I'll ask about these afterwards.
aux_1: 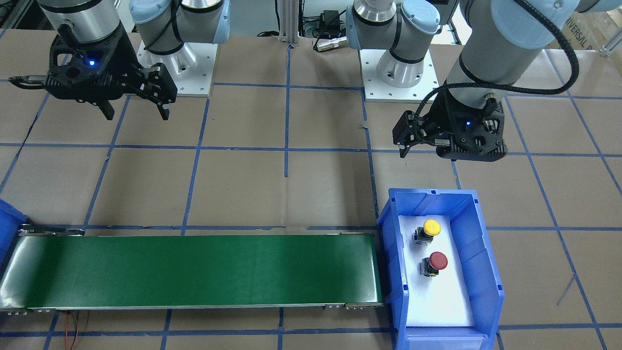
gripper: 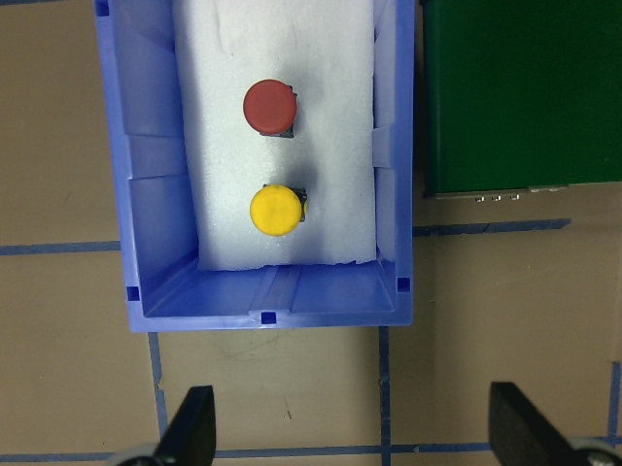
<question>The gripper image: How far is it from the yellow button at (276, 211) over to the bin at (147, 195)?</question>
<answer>It's about 0.098 m.</answer>
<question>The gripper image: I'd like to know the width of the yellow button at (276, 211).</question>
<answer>0.041 m, roughly.</answer>
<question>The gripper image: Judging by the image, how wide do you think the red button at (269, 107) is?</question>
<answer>My estimate is 0.038 m.</answer>
